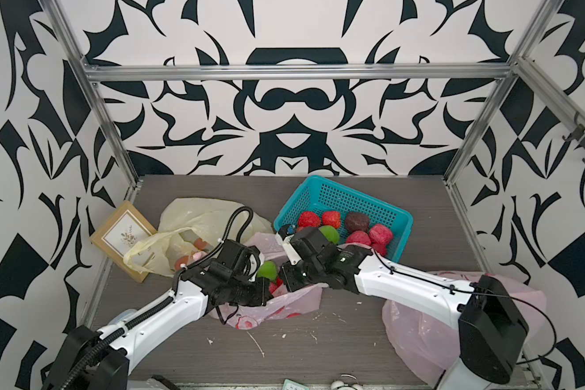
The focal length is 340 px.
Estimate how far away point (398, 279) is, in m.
0.54
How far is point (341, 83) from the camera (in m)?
0.99
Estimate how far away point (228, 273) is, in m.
0.66
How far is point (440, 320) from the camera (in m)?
0.51
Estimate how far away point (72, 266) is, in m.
0.92
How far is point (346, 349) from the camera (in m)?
0.85
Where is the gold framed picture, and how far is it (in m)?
(126, 227), 0.930 m
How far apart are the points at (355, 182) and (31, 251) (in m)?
1.01
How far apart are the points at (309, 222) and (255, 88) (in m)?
0.43
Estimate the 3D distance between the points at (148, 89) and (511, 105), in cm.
107.4
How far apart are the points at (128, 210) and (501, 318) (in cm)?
87.5
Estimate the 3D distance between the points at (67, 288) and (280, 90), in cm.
81.9
